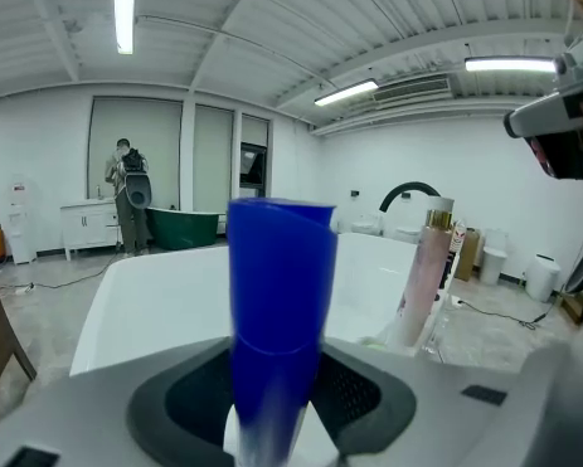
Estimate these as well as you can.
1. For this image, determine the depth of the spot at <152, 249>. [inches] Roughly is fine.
91 in.
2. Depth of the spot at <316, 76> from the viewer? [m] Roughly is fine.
2.32 m.
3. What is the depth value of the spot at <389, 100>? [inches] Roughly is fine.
106 in.
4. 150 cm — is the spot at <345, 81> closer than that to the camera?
No.
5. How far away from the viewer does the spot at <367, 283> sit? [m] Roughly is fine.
1.19 m.
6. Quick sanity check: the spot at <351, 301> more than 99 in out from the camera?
No.
